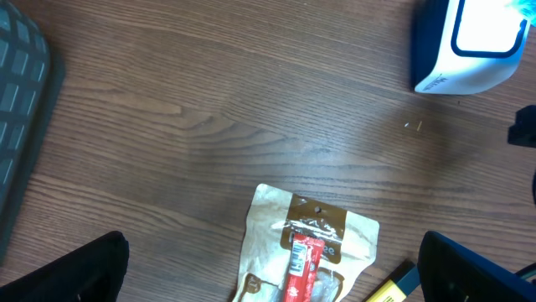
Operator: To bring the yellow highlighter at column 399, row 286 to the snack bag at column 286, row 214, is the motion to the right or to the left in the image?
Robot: left
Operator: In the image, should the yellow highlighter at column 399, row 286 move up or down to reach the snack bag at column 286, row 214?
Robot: up
